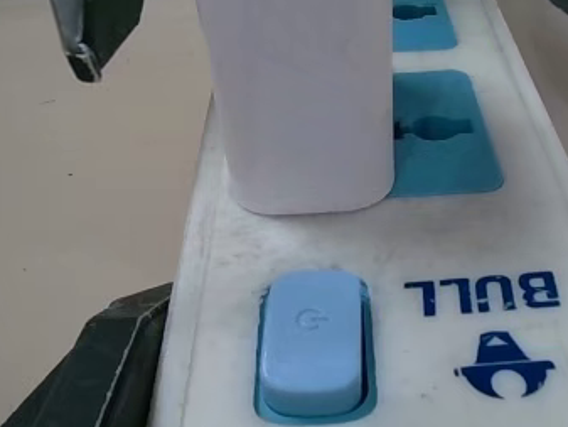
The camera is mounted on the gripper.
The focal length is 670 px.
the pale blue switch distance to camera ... 2.8 inches
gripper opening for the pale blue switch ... 0.4 inches
